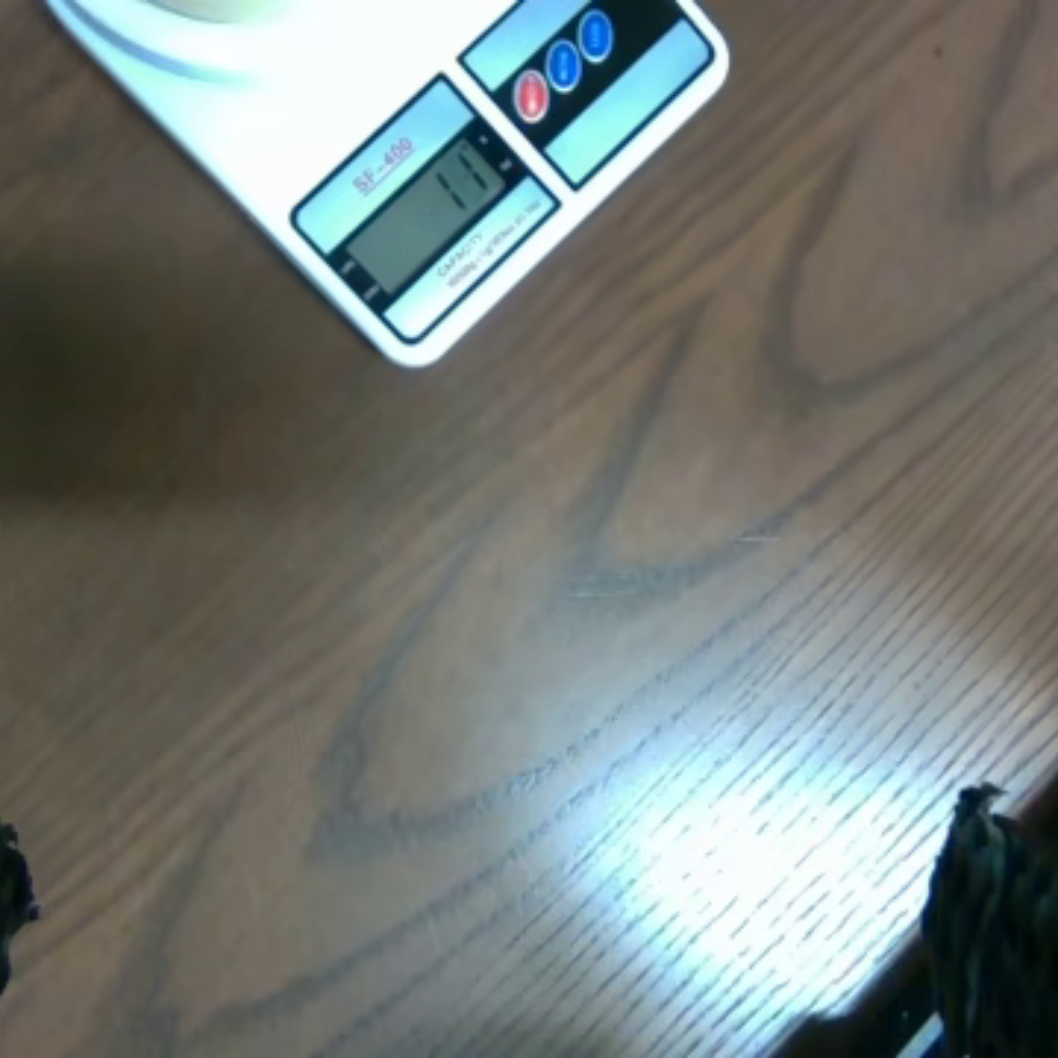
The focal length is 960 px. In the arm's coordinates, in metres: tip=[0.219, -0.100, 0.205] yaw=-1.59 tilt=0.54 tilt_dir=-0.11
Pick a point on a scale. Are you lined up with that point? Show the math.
Scale: pixel (421, 130)
Where the gripper would land: (441, 687)
Gap right in the image ≈ -0.009 m
Gap up in the image ≈ 0.173 m
Image right, in the arm's axes = (cos(yaw), sin(yaw)) = (cos(-1.59), sin(-1.59)) = (-0.019, -1.000)
Image up, in the arm's axes = (-sin(yaw), cos(yaw)) = (1.000, -0.019)
Move = gap right · image right + gap up · image up = -0.009 · (-0.019, -1.000) + 0.173 · (1.000, -0.019) = (0.173, 0.006) m
Target = tip + move = (0.219, -0.100) + (0.173, 0.006) = (0.392, -0.094) m
Distance to move = √(0.173² + 0.006²) = 0.173 m
Lined up (within 0.02 m)? 0.173 ≥ 0.02, so no
